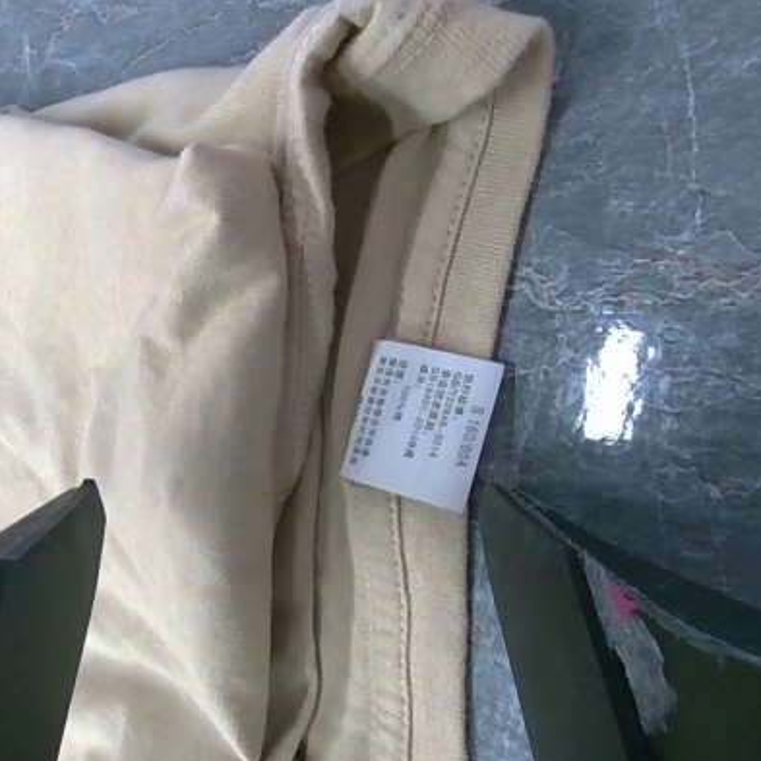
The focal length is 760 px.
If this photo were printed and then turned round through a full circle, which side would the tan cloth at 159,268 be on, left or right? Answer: left
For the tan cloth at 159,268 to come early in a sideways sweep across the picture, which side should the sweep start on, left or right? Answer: left
